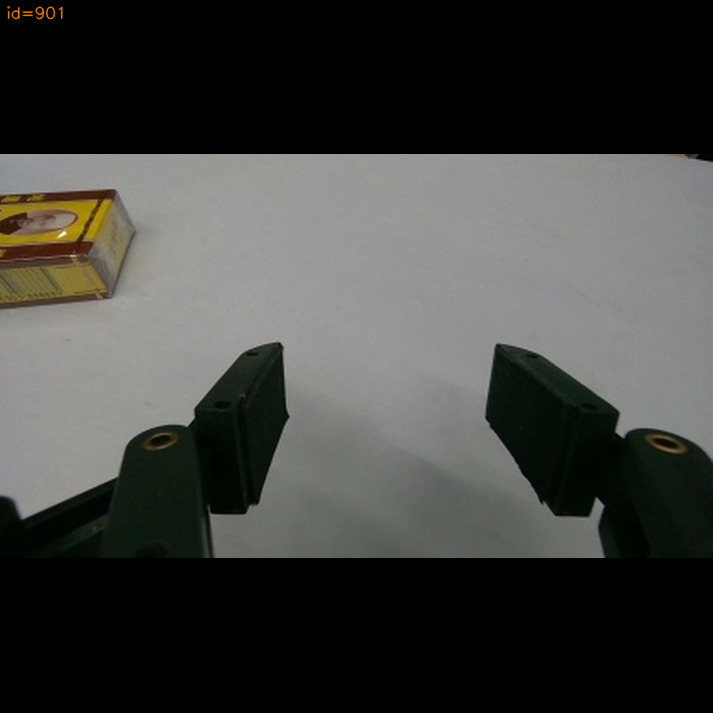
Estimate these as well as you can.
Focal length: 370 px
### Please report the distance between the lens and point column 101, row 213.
Roughly 20.6 cm

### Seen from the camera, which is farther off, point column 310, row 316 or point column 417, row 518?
Point column 310, row 316

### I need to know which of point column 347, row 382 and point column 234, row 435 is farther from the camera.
Point column 347, row 382

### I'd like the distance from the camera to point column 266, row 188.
Roughly 27.0 cm

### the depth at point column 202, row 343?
Roughly 17.3 cm

